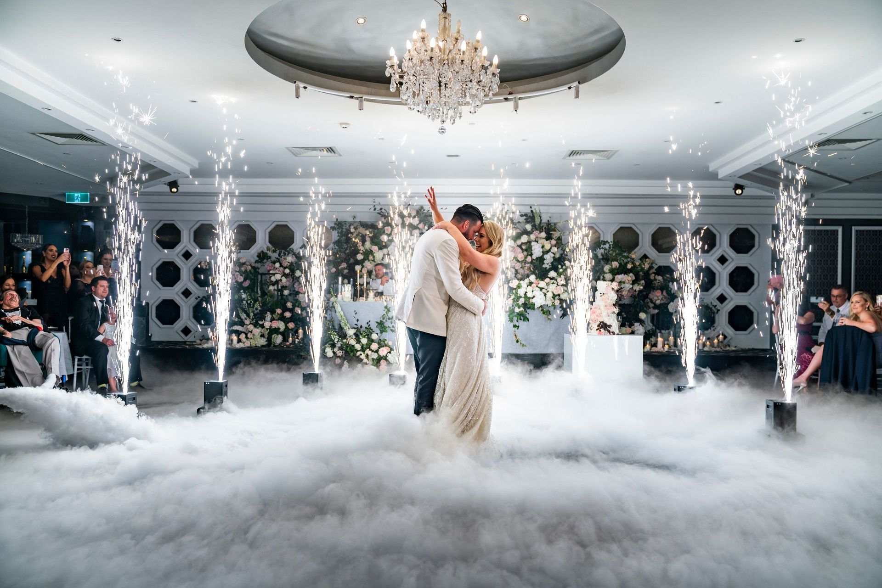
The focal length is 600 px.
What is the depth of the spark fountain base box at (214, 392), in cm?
473.8
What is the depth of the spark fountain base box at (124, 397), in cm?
419.9
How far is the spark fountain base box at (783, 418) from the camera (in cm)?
403.1
